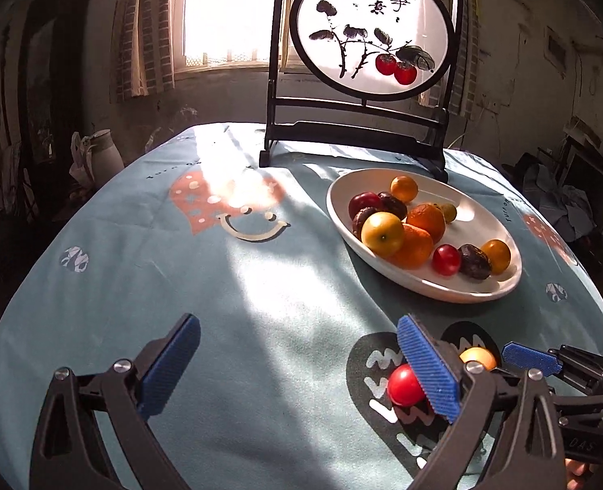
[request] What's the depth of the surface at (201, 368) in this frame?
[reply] Approximately 14.8cm.
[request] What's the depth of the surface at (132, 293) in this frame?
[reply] Approximately 18.2cm.
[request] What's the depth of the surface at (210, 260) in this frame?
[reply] Approximately 22.4cm.
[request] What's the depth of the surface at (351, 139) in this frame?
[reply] Approximately 44.8cm.
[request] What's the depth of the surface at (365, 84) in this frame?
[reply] Approximately 38.2cm.
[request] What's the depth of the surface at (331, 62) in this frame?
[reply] Approximately 36.7cm.
